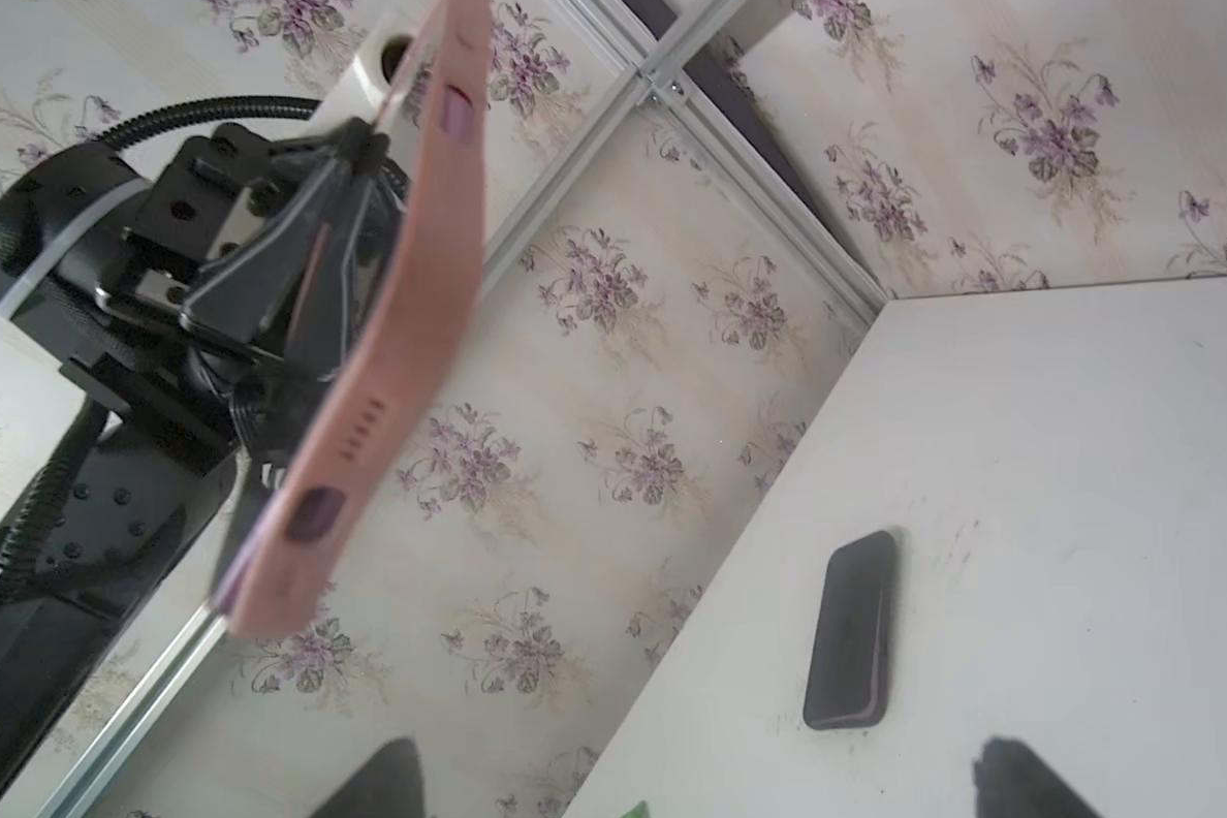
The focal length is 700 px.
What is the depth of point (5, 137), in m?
0.571
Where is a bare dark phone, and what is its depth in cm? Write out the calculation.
Location: (856, 607)
Edge pixels: (843, 727), (858, 539)
Size in pixels = sqrt((858 - 843)^2 + (727 - 539)^2) = 189 px
Actual size ≈ 14.9 cm
Depth = focal length * actual size / size in pixels = 700 * 14.9 / 189 = 55.2 cm
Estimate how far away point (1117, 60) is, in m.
0.488
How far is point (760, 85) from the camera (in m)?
0.785
